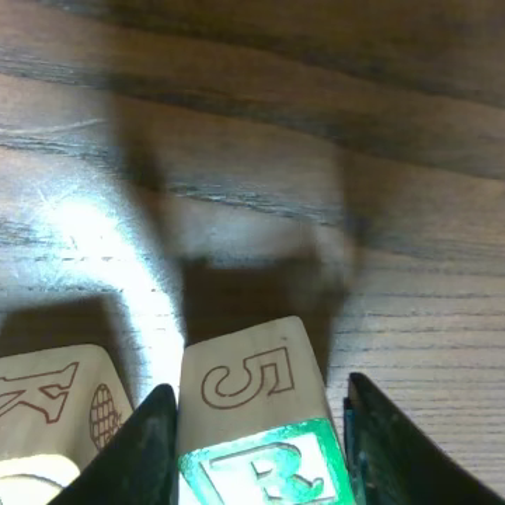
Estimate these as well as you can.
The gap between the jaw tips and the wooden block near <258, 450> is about 1.2 cm.
